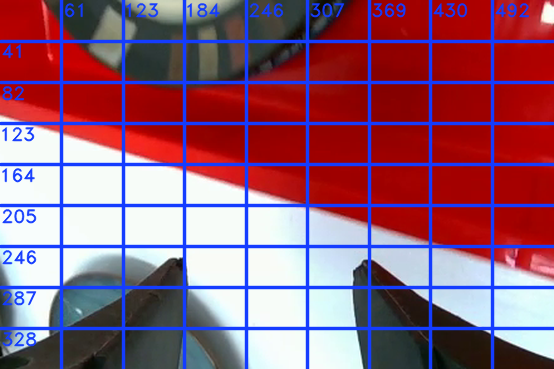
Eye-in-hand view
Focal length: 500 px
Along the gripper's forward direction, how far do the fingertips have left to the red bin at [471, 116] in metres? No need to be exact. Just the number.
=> 0.10
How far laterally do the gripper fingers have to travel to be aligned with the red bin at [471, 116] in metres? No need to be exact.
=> right 0.10
